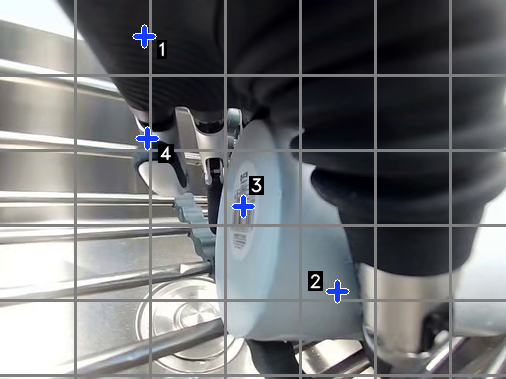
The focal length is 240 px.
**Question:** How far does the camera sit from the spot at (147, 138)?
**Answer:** about 4.4 in

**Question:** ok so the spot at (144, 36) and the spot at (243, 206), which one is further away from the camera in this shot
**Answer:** the spot at (243, 206)

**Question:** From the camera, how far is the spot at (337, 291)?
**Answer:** about 2.9 in

